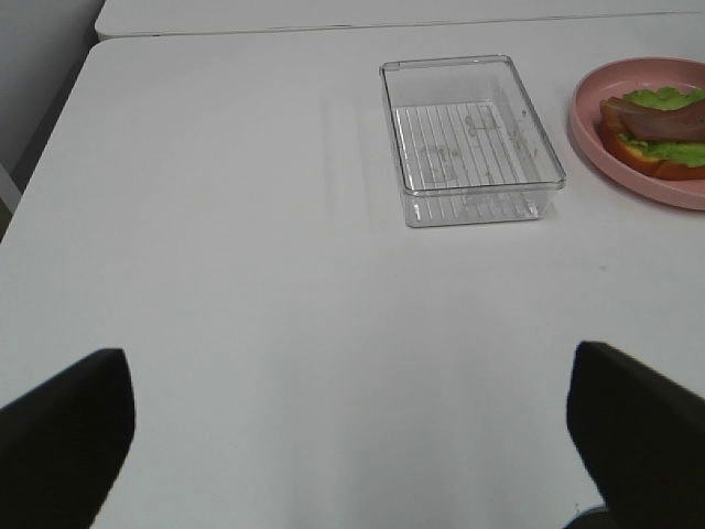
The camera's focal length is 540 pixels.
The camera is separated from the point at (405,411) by 36.2 cm.
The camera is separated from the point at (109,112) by 58.0 cm.
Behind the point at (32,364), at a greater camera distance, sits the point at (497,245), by 6.9 cm.
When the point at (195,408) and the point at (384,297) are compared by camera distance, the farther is the point at (384,297).
